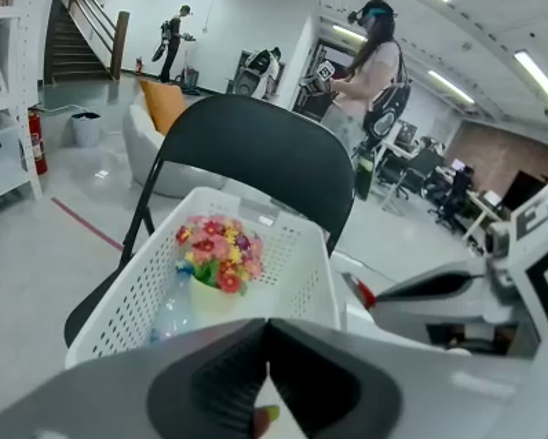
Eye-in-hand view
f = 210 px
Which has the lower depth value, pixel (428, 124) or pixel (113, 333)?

pixel (113, 333)

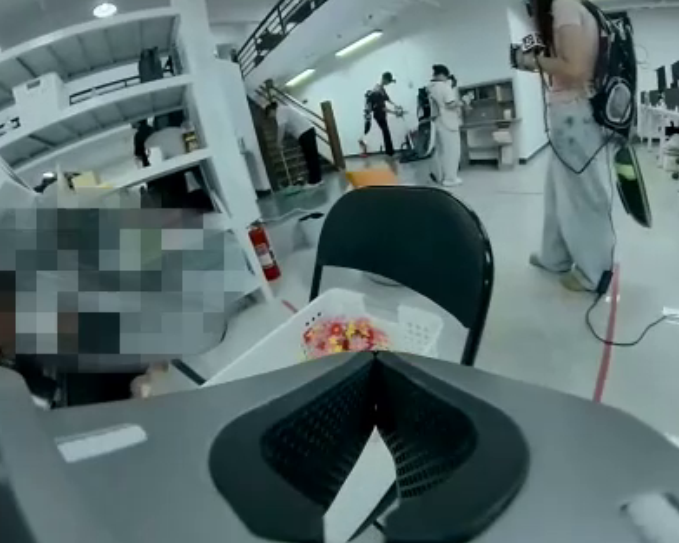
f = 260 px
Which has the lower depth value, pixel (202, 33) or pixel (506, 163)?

pixel (202, 33)

